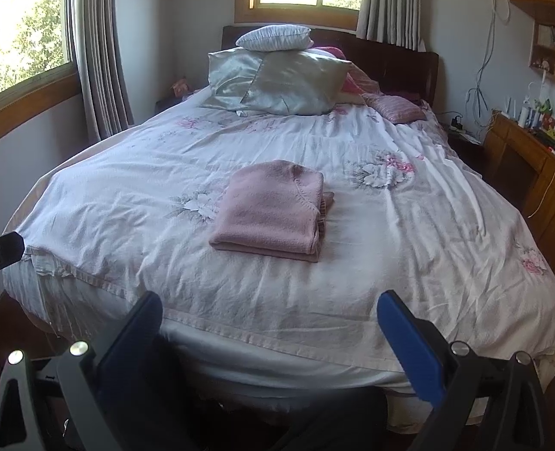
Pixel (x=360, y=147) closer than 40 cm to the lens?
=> no
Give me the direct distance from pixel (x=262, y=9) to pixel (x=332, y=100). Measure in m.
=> 1.373 m
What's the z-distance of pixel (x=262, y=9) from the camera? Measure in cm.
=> 170.6 cm
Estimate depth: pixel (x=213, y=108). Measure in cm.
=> 124.9 cm
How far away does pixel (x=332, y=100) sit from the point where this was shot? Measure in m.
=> 1.214 m
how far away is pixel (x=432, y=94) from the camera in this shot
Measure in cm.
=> 175.1 cm
